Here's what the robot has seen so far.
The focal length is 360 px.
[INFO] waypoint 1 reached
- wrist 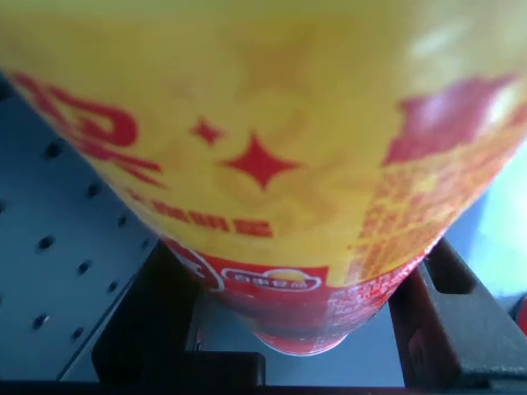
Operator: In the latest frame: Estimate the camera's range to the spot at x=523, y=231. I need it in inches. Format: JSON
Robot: {"estimate_in": 9.5}
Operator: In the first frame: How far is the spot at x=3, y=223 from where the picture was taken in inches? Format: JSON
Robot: {"estimate_in": 4.7}
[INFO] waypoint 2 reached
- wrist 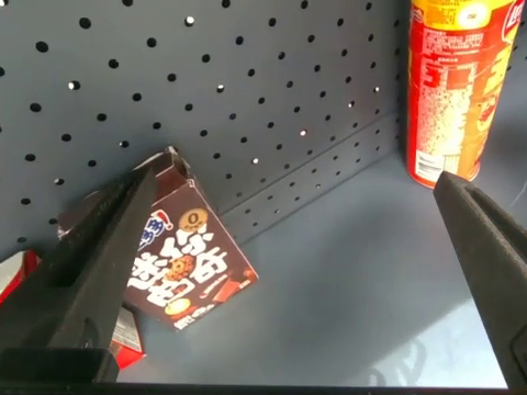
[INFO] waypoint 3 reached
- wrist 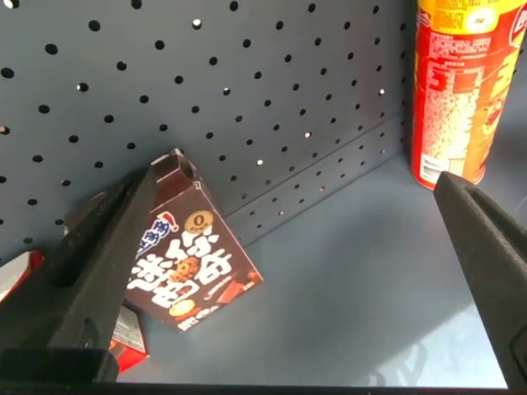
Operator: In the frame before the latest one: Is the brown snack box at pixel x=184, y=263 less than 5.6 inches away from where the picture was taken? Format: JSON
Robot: {"estimate": false}
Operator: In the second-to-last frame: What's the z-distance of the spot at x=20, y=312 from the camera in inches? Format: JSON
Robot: {"estimate_in": 2.8}
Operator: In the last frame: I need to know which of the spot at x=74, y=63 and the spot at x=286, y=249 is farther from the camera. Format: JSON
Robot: {"estimate": "spot at x=286, y=249"}
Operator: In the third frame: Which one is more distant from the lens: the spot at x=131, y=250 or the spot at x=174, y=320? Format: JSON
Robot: {"estimate": "spot at x=174, y=320"}
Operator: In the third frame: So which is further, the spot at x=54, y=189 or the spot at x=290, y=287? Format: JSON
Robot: {"estimate": "spot at x=290, y=287"}
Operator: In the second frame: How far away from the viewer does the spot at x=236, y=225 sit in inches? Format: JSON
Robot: {"estimate_in": 14.3}
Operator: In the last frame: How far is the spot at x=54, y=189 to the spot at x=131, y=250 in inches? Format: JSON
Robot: {"estimate_in": 7.1}
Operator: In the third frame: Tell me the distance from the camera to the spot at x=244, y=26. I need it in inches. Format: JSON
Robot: {"estimate_in": 9.2}
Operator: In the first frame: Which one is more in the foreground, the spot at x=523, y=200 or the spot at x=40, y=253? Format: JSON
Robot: {"estimate": "spot at x=40, y=253"}
